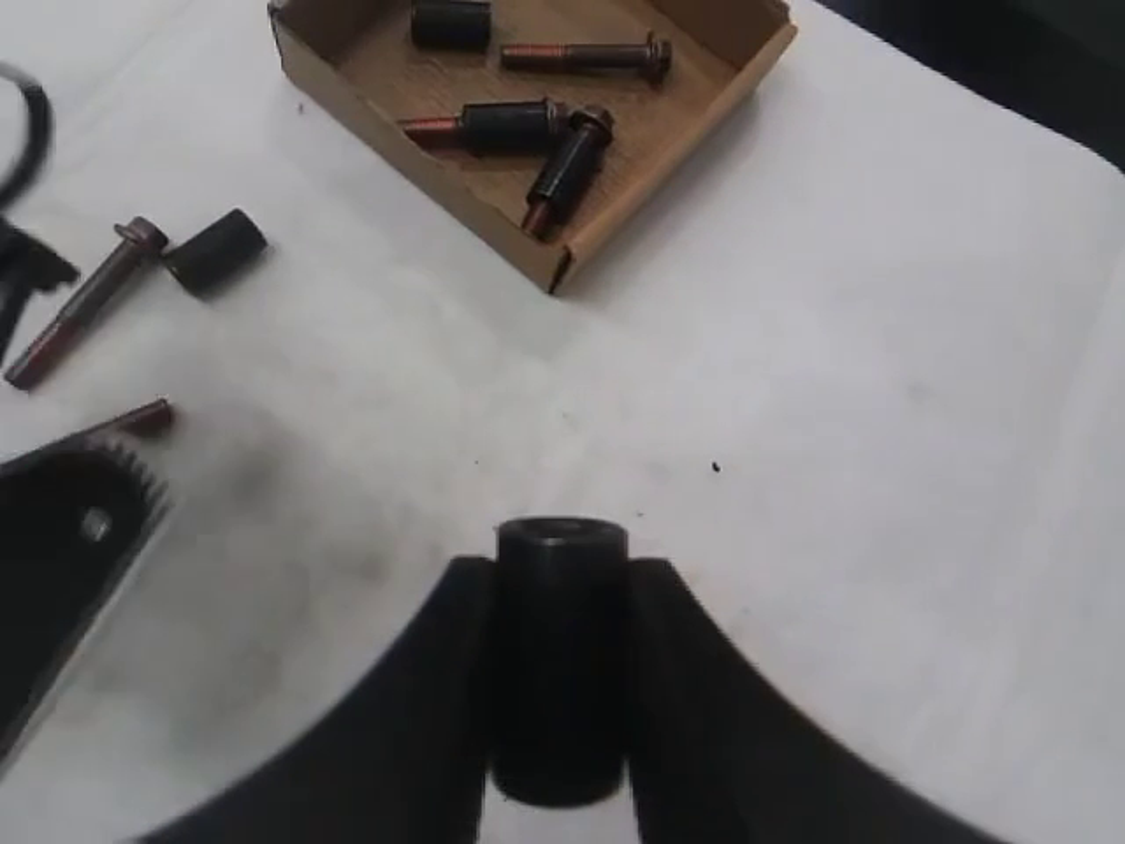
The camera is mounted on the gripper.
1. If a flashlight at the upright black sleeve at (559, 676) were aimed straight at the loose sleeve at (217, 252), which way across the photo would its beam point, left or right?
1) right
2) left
2
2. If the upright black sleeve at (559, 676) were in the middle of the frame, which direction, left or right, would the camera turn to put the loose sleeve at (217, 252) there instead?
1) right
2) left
2
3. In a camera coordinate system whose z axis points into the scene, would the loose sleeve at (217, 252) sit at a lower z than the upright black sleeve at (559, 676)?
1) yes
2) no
2
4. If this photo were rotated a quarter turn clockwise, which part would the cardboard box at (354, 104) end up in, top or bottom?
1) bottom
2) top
2
